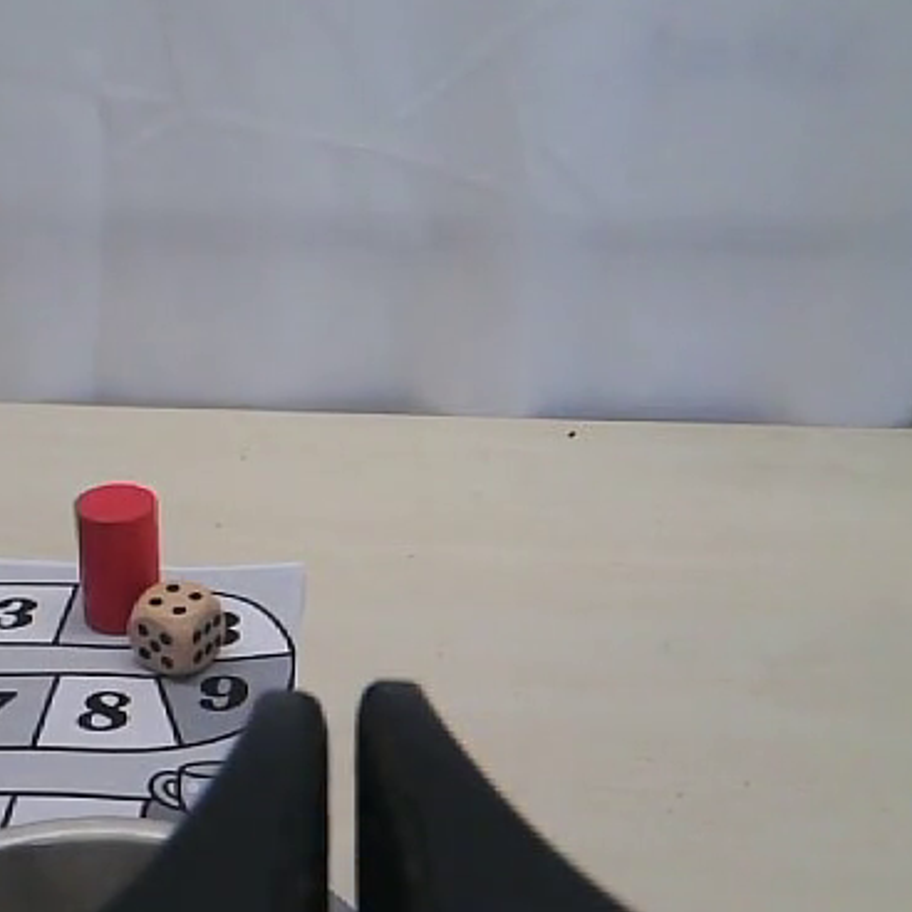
> Is the beige die narrow enough to fit between the fingers when they open to 2.4 cm? Answer yes or no.
no
> Say right or left: which way should the beige die move to be centred horizontally in this photo?
right
